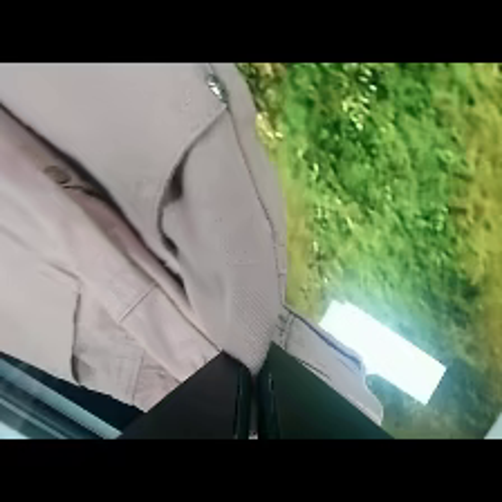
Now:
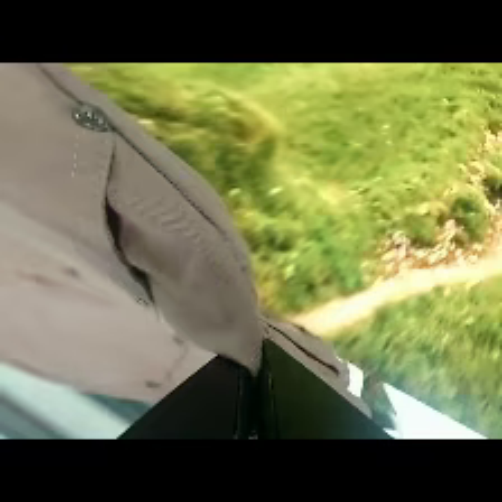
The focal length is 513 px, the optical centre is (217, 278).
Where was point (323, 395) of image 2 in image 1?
on the gripper
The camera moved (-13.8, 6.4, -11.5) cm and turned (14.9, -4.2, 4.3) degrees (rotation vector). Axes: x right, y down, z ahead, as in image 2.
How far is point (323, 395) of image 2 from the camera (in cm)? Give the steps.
Match in image 1: it moves with the camera, so can't triangulate
Estimated depth ≈ 12.0 cm
